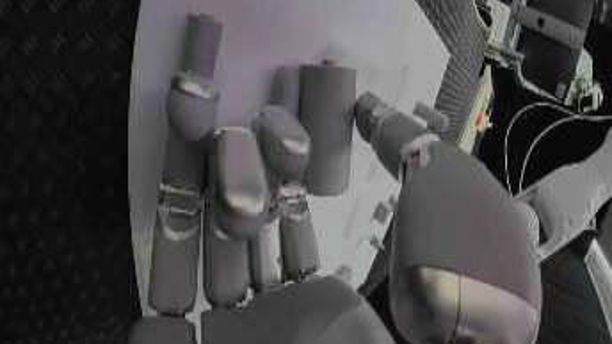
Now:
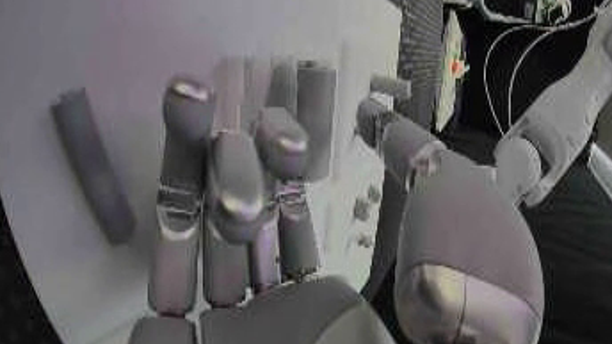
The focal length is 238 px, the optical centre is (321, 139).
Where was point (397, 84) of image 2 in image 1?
[435, 116]
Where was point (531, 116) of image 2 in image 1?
[539, 188]
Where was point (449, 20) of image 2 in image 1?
[483, 74]
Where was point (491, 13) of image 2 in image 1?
[525, 81]
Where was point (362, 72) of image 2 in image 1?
[408, 92]
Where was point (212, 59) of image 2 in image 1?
[316, 38]
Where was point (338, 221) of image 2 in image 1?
[358, 214]
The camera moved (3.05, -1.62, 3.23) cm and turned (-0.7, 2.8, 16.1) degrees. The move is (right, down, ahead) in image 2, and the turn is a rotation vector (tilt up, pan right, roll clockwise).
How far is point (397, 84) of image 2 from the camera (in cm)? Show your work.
In image 1: (435, 116)
Lens distortion: too large to triangulate
Depth by eye ≈ 23.3 cm
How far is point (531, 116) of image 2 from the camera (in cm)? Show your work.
In image 1: (539, 188)
Lens distortion: too large to triangulate
Depth by eye ≈ 32.8 cm
